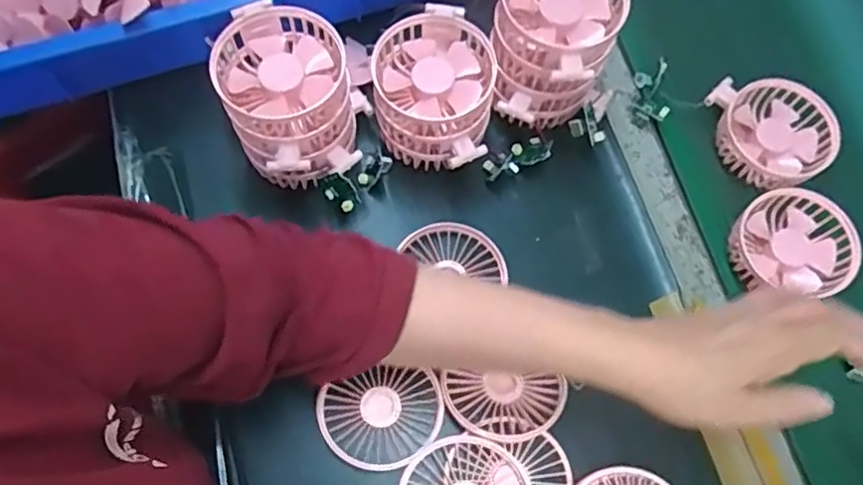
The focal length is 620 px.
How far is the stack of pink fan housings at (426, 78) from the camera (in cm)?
48.2
